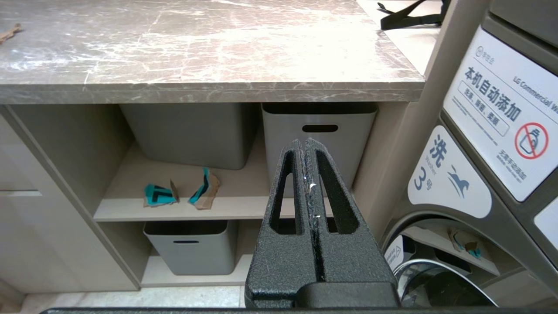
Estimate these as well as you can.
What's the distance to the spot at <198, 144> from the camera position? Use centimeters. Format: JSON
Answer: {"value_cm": 81.8}
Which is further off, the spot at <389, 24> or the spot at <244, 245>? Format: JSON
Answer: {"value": "spot at <244, 245>"}
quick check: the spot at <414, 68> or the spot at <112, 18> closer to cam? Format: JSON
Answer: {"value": "spot at <414, 68>"}
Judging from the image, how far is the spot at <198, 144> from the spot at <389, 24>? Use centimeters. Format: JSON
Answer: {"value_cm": 57.6}
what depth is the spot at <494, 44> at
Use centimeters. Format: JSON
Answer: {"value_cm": 29.4}
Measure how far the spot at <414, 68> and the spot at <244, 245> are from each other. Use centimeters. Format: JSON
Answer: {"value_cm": 92.0}
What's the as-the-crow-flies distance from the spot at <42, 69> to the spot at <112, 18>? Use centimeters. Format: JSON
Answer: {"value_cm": 27.1}
